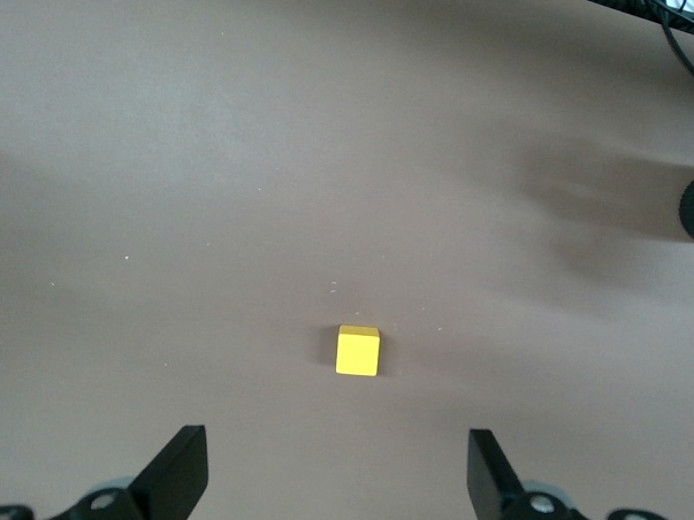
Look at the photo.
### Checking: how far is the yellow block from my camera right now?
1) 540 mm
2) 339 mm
1

